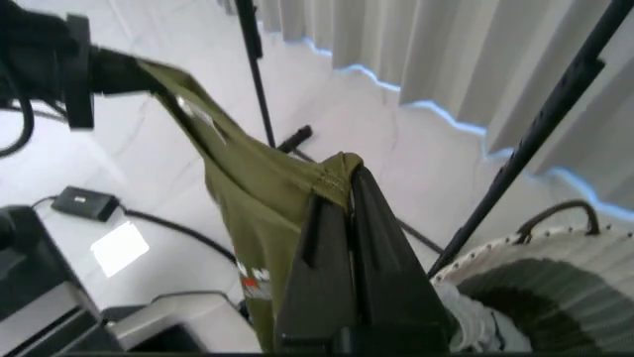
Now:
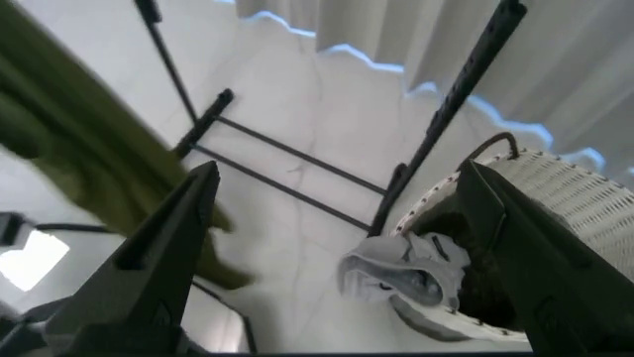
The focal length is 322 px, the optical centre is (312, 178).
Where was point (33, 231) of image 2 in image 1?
[122, 215]
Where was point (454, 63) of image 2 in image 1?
hidden
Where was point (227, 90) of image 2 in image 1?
[307, 127]
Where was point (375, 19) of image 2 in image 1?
[462, 80]
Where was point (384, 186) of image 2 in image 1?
[443, 246]
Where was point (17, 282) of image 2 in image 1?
[98, 253]
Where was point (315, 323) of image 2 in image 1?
out of view
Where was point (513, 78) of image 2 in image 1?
[616, 157]
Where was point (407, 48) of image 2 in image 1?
[492, 112]
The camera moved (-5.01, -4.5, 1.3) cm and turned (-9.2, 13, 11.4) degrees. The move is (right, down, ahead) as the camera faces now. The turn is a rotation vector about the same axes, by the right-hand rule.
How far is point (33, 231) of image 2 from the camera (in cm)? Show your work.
In image 1: (122, 215)
Lens distortion: small
Without the rotation = (122, 215) rotated by (9.2, -13, -11.4) degrees = (20, 216)
Disparity in y = 216 − 231 = -15 px
Pixels from centre = 216 − 178 = 38 px
Depth = (focal length × move down − pixels from centre × move ahead) / disparity = (322 × (-4.5) − 38 × 1.3) / (-15) = (-1449 − 49.4) / (-15) = -1498.4 / (-15) = 99.9 cm
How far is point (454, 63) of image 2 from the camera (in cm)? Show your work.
In image 1: hidden, so can't triangulate
Depth ≈ 115.5 cm
